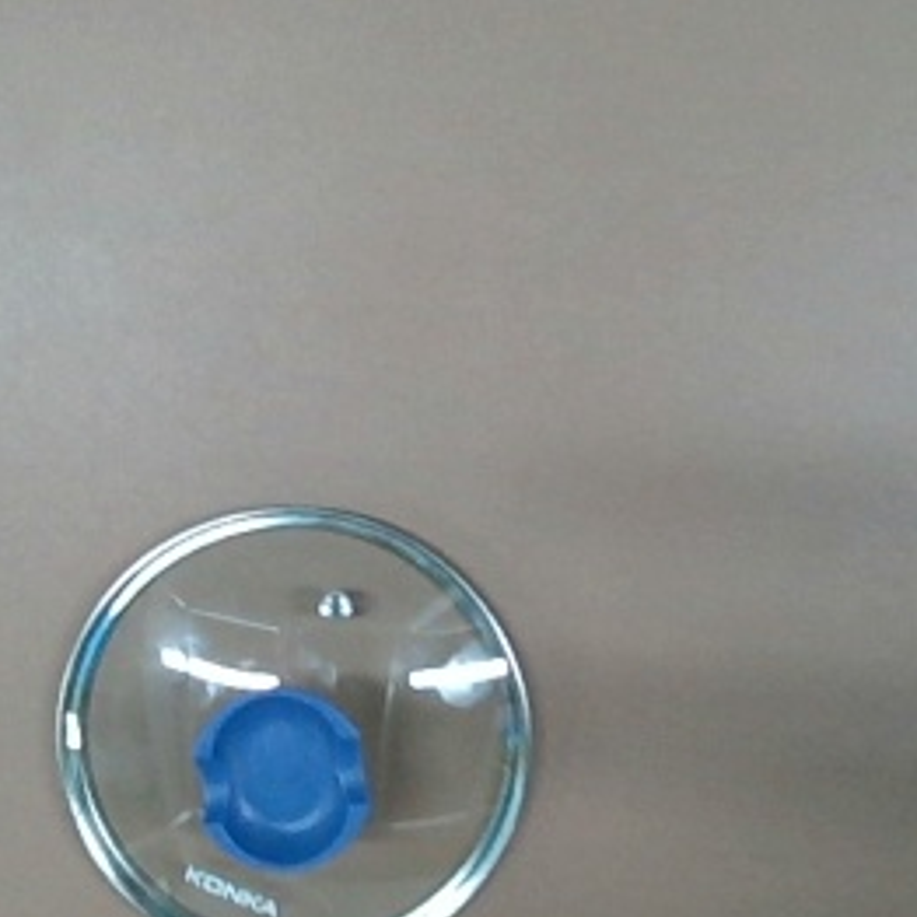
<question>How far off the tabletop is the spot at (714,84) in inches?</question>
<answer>0.0 inches</answer>
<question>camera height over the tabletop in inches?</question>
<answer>19.4 inches</answer>
